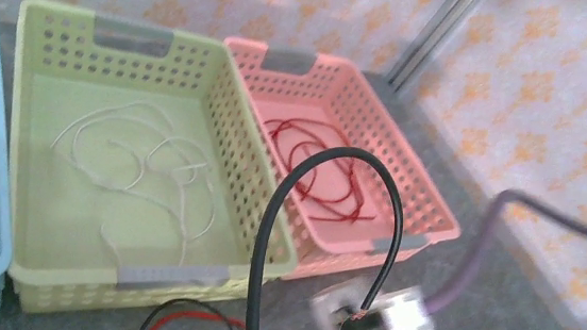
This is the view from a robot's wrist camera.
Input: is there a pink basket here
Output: Yes.
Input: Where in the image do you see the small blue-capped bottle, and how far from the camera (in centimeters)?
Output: I can't see the small blue-capped bottle here.
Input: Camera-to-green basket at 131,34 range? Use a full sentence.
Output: The scene depth at the green basket at 131,34 is 43.5 centimetres.
